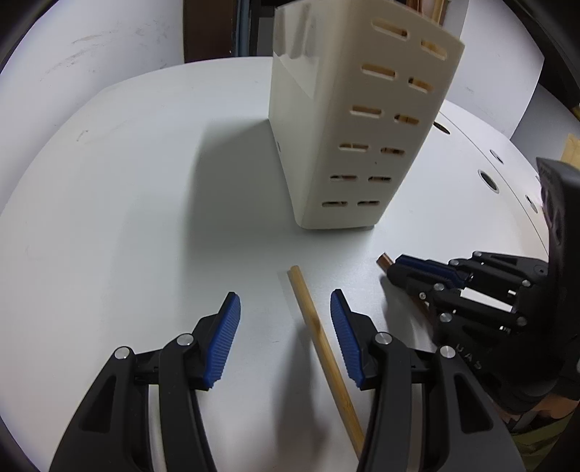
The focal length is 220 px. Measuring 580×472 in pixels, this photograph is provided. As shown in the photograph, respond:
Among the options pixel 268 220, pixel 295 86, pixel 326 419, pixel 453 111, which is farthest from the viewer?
pixel 453 111

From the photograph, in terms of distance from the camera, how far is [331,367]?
4.60 inches

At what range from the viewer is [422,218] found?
0.20 meters

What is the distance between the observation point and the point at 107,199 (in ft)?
0.57

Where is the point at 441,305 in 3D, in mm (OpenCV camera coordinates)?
(86, 34, 99)

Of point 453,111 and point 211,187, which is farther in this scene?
point 453,111

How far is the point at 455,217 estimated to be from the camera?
8.53 inches

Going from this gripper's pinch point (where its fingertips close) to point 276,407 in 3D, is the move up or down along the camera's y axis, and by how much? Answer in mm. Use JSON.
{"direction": "down", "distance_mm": 60}

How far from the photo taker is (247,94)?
0.33 meters

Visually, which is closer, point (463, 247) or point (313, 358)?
point (313, 358)

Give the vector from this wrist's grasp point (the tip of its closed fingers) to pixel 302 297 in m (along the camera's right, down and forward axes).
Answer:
(0.010, 0.000, 0.012)

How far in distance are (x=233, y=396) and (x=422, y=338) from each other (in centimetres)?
13.8

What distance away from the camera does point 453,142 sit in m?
0.37

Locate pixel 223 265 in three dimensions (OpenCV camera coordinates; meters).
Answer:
(-0.045, 0.015, 0.153)

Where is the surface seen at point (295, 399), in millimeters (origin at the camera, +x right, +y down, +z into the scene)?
(5, 91, 108)

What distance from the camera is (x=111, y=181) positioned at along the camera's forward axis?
0.19m

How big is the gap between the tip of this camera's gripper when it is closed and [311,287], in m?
0.03

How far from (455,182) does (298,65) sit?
0.30m

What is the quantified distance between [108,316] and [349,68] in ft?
0.69

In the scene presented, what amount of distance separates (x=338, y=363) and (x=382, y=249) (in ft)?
0.33

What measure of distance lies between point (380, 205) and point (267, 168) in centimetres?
11.7

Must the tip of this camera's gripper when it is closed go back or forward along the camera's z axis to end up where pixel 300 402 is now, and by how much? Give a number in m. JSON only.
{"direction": "back", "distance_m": 0.023}

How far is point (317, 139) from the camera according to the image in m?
0.11

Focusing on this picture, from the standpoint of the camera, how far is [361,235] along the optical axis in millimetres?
181

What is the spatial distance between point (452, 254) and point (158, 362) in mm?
251

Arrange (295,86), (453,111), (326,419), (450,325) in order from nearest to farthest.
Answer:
1. (450,325)
2. (326,419)
3. (295,86)
4. (453,111)
